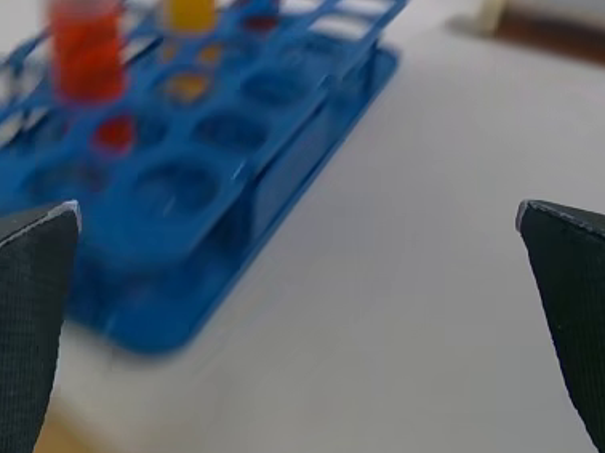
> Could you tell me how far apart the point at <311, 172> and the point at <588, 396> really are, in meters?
0.196 meters
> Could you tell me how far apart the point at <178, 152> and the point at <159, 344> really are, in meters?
0.065 meters
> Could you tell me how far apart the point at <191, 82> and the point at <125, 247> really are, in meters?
0.097 meters
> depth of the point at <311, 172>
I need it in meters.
0.276 meters
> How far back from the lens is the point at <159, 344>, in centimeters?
20.5 centimeters
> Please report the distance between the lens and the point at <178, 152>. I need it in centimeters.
21.6 centimeters
